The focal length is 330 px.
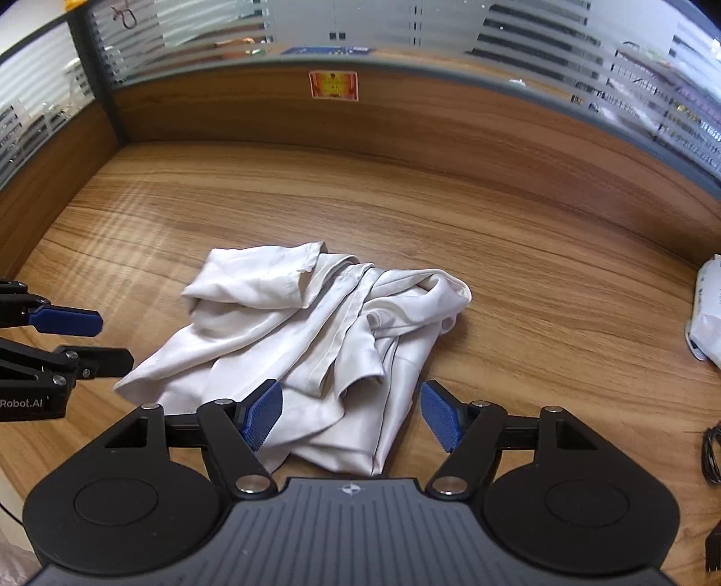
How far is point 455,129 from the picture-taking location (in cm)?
38.1

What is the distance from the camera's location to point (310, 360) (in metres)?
0.237

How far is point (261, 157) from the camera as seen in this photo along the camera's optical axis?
43.4cm

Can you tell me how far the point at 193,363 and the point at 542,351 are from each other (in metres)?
0.309

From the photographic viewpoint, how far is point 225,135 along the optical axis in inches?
19.10

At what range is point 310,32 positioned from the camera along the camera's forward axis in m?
0.323

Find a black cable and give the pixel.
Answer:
(711, 455)

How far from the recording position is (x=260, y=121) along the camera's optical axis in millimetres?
453

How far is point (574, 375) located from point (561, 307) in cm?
7.7

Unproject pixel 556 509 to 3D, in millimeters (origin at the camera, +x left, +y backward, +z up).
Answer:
(-36, -43, -35)

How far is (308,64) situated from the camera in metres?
0.357

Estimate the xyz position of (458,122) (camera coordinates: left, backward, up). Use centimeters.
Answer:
(-14.0, -37.2, 24.2)

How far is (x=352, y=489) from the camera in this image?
5.5 centimetres

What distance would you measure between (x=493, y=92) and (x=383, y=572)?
448 mm

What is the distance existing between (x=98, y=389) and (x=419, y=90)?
50.8 centimetres

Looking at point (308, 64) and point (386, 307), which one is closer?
point (386, 307)

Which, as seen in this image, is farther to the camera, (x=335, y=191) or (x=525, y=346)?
(x=335, y=191)

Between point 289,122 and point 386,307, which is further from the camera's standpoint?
point 289,122
